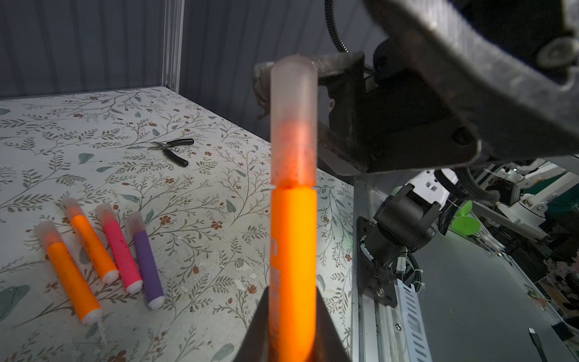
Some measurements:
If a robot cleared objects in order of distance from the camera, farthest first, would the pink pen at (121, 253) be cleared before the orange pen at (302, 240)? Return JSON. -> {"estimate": "yes"}
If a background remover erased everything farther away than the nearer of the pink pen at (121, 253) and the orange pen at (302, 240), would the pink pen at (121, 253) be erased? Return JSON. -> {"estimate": "yes"}
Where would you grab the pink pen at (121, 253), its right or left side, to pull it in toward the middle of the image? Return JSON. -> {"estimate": "right"}
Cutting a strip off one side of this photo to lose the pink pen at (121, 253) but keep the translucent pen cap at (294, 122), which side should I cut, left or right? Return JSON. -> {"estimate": "left"}
